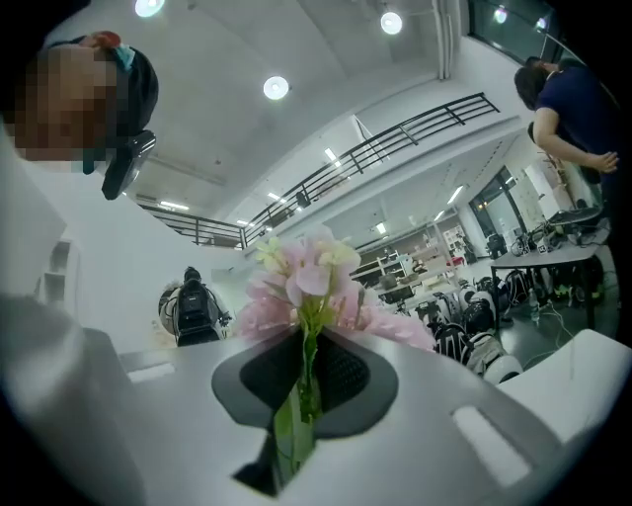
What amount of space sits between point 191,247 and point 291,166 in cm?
469.6

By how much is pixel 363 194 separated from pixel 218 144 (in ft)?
14.537

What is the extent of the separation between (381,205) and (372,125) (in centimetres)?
199.4

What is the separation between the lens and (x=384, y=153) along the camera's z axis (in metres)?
2.647

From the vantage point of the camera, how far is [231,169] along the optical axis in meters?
4.403

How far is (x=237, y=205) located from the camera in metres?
5.237

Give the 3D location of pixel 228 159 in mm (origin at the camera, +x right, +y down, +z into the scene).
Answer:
(-2741, -2924, 4037)

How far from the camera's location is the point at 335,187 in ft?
10.260

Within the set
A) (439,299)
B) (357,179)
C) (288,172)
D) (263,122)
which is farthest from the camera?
(288,172)

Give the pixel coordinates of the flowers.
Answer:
[301,278]

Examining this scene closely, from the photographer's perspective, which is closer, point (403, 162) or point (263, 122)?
point (403, 162)

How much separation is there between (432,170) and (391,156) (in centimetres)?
84.1

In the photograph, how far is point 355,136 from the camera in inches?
169.51

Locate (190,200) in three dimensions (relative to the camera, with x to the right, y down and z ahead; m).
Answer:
(-5.113, -2.054, 5.001)

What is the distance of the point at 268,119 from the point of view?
3227 mm

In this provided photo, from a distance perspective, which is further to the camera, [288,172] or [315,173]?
[288,172]

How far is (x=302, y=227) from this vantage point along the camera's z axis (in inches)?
125.50

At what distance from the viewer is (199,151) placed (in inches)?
135.76
